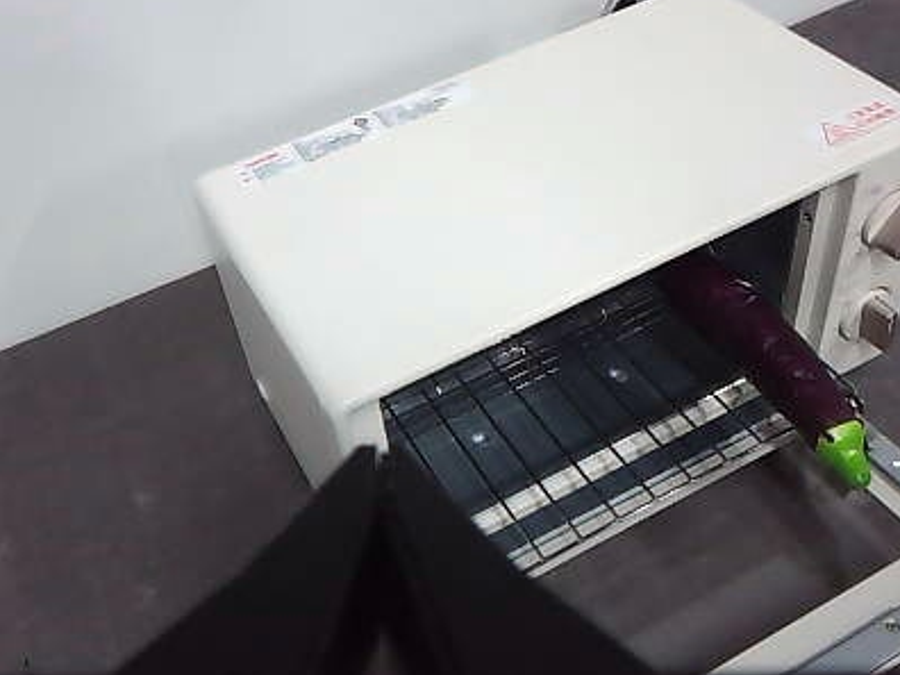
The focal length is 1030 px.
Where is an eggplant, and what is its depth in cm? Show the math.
Pixel: (717, 303)
Edge pixels: (755, 384), (801, 340)
Size in pixels = √((801 - 755)² + (384 - 340)²) = 64 px
Physical size ≈ 3.4 cm
Distance from the camera = focal length · physical size / size in pixels = 1030 · 3.4 / 64 = 54.7 cm
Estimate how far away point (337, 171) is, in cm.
58.8
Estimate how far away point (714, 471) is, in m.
0.601
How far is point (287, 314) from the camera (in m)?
0.504
